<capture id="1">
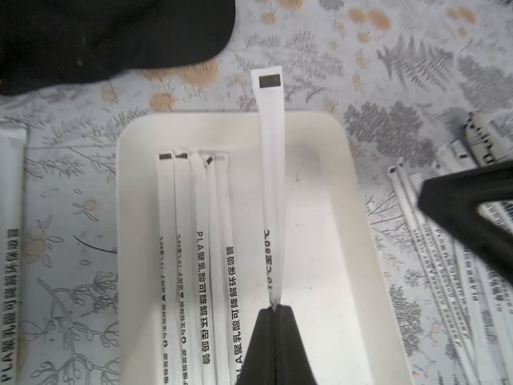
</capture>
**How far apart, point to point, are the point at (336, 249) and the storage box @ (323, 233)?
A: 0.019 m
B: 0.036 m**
A: 0.019 m

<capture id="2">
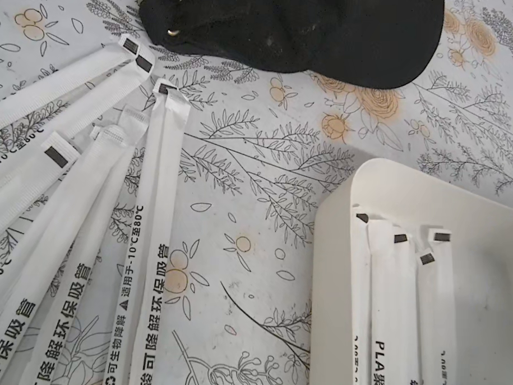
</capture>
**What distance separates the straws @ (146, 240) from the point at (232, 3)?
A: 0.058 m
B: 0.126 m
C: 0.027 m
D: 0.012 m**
B: 0.126 m

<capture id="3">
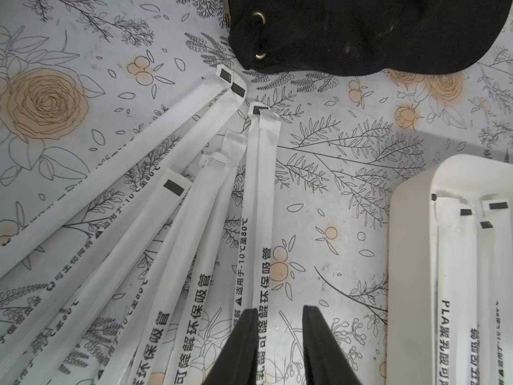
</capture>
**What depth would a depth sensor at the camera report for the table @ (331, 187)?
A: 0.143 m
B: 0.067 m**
A: 0.143 m

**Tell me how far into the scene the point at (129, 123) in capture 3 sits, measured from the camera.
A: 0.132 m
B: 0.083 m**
A: 0.132 m

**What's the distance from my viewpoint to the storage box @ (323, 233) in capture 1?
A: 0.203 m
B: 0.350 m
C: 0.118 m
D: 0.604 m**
A: 0.203 m

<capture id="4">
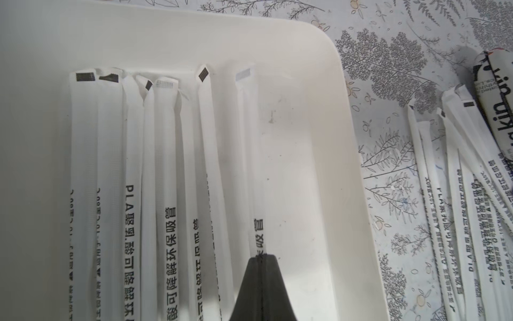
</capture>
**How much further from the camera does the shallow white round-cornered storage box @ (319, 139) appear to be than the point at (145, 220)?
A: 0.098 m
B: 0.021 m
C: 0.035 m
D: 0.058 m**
C: 0.035 m

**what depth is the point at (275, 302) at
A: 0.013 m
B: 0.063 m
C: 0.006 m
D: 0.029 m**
B: 0.063 m

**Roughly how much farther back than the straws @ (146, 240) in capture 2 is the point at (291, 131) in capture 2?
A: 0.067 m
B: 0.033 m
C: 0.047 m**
A: 0.067 m

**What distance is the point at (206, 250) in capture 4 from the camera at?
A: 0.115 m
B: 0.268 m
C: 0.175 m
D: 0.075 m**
A: 0.115 m

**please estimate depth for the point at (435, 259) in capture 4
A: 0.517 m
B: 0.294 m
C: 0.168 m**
C: 0.168 m

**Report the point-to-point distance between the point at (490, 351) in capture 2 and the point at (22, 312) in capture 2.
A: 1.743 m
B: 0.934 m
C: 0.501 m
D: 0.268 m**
D: 0.268 m

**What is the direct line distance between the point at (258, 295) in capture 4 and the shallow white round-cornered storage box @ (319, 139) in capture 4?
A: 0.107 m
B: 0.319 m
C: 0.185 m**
A: 0.107 m

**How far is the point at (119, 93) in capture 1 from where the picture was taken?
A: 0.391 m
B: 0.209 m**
B: 0.209 m

